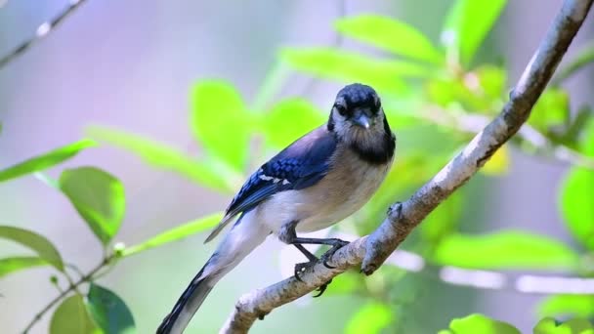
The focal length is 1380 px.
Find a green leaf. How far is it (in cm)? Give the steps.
Location: (171, 159)
Endpoints: (87, 128), (239, 185)
Span in pixels = √((239 − 87)² + (185 − 128)²) = 162 px
True span ≈ 11.0 cm
Depth = focal length × true span / span in pixels = 1380 × 11.0 / 162 = 93.7 cm
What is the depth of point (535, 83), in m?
0.616
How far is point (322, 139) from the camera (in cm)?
90.8
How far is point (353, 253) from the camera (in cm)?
72.8
